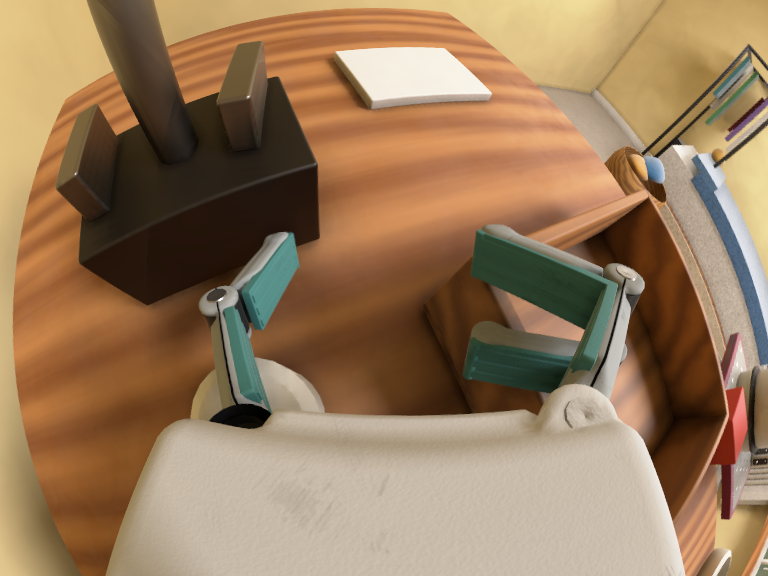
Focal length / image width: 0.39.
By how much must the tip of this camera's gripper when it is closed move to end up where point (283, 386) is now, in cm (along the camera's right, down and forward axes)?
(-4.5, 5.1, -2.4)

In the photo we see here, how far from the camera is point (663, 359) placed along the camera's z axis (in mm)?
186

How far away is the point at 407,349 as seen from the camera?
0.553 feet

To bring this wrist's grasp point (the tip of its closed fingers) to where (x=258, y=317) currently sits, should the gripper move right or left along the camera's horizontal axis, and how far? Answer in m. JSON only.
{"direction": "left", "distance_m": 0.053}

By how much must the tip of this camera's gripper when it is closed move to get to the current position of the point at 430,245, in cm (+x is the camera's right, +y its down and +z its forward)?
(2.3, -1.4, 6.4)

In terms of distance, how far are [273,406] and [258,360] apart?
20 millimetres

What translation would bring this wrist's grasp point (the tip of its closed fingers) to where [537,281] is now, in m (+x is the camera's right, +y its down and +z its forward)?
(0.041, 0.012, -0.043)

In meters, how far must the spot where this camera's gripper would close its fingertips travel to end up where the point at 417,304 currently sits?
0.06

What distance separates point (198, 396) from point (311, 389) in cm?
4.9

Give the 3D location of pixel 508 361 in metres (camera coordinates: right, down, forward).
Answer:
(0.040, 0.024, 0.089)

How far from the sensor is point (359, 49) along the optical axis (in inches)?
9.84

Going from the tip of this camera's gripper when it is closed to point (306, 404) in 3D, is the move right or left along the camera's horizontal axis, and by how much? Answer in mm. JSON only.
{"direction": "left", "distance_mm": 37}

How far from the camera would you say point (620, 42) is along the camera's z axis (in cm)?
151.1

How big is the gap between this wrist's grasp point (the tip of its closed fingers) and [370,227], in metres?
0.07

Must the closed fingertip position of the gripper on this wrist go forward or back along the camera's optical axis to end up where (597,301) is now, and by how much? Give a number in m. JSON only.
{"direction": "back", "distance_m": 0.056}

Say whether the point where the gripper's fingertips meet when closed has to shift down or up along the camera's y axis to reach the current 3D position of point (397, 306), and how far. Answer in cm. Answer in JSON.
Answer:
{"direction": "down", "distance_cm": 2.4}

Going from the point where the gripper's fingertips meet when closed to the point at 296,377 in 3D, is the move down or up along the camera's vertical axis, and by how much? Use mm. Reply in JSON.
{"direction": "down", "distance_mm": 49}

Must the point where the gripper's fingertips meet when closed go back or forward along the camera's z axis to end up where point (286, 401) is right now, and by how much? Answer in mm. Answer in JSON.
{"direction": "back", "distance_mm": 26}

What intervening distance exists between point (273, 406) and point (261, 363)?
18mm

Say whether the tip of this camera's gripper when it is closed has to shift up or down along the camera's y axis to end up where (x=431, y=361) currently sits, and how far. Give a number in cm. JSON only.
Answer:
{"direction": "down", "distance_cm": 5.6}
